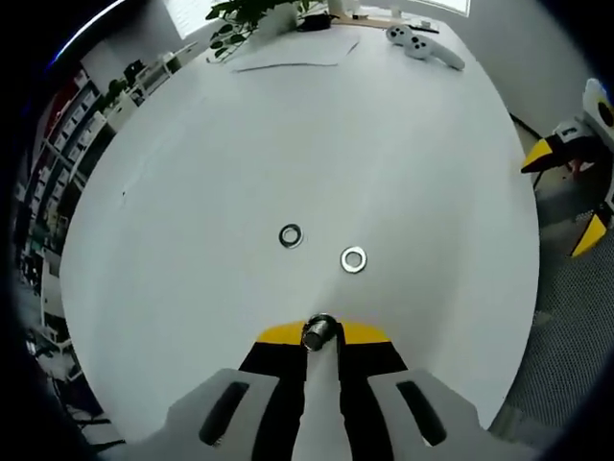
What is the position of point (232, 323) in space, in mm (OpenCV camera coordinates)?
(-69, 71, 140)

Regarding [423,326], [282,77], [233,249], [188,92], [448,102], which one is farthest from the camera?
[188,92]

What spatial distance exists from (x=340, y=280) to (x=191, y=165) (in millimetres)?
226

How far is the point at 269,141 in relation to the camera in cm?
20.2

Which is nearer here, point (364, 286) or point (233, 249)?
point (364, 286)

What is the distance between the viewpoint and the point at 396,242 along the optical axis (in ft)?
0.480

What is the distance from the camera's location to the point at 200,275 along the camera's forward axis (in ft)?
0.519

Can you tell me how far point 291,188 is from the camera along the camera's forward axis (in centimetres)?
17.5

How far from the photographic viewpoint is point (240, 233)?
16.6 cm

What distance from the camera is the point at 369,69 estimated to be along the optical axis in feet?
0.796

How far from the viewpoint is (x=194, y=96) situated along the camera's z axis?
0.307 meters

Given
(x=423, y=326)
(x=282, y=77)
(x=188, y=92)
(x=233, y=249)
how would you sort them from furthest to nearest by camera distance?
(x=188, y=92), (x=282, y=77), (x=233, y=249), (x=423, y=326)

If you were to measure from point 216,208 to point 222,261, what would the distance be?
5.5 centimetres

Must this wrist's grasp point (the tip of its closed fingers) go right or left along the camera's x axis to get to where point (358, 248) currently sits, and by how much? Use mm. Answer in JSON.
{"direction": "right", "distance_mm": 32}

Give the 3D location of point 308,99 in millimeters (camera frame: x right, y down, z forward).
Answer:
(-13, -176, 223)

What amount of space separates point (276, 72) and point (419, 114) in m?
0.259

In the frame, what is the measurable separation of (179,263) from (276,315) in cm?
11.3

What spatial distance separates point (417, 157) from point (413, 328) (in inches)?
6.03

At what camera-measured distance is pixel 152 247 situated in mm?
178

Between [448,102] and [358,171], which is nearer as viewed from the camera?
[358,171]

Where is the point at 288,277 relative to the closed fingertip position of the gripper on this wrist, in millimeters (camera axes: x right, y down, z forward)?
(-20, -19, 24)

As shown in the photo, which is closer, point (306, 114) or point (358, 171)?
point (358, 171)

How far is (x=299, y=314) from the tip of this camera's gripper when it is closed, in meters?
0.019

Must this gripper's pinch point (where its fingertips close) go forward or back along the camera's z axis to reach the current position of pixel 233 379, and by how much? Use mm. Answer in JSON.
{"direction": "back", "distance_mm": 73}

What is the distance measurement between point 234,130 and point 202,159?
5.6cm

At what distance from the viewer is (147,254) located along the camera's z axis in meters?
0.176

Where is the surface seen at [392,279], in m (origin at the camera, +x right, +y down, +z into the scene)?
(0.054, 0.033, 0.137)
